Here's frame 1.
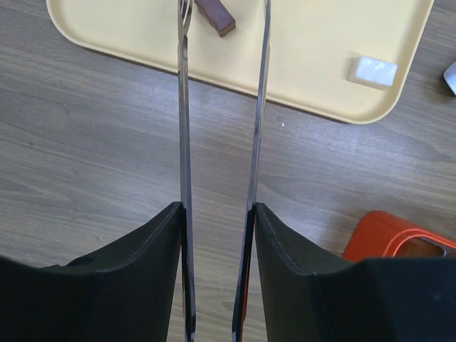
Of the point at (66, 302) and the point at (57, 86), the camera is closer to the point at (66, 302).
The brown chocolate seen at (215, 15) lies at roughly 0.22 m from the camera.
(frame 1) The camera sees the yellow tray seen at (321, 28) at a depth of 0.24 m.
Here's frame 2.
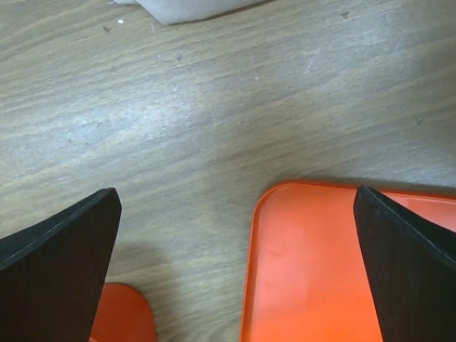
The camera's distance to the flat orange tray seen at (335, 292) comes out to 0.24 m.
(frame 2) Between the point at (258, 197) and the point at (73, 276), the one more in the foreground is the point at (73, 276).
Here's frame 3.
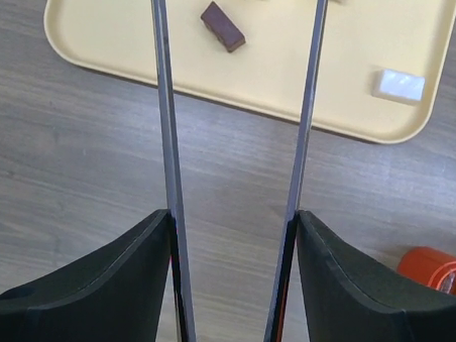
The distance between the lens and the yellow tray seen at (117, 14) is 0.32 m.
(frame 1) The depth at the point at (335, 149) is 0.26 m.
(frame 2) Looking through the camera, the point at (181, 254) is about 0.25 m away.
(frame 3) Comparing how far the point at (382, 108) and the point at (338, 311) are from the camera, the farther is the point at (382, 108).
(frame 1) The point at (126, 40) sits 0.24 m from the camera.
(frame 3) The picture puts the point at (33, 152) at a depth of 0.32 m.
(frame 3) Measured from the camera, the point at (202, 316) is 0.32 m away.
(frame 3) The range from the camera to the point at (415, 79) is 0.29 m.
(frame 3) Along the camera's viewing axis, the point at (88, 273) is 0.09 m out.
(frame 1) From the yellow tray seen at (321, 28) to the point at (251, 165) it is 0.14 m.
